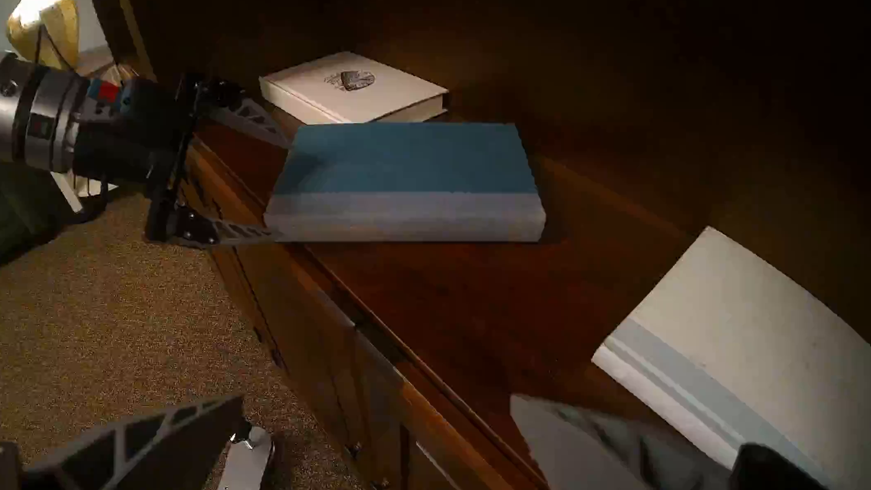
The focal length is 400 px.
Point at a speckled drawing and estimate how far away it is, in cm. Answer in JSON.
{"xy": [348, 80], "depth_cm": 53.7}
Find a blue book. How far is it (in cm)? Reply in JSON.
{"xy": [355, 182], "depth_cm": 36.1}
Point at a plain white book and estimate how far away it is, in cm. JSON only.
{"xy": [728, 349], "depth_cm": 24.0}
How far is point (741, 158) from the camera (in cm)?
27.3
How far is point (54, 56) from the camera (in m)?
1.34
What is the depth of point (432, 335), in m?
0.29
